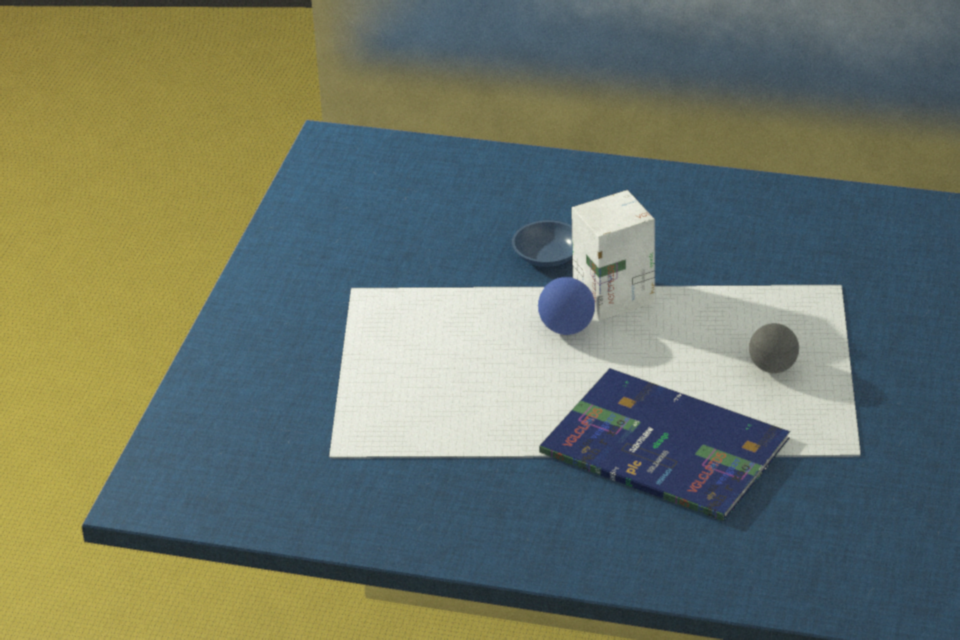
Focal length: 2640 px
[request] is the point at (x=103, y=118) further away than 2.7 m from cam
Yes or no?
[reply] yes
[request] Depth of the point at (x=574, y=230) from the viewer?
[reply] 3.06 m
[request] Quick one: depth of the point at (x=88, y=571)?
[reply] 4.16 m
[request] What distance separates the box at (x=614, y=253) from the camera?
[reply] 3.02 m
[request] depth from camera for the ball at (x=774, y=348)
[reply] 2.95 m
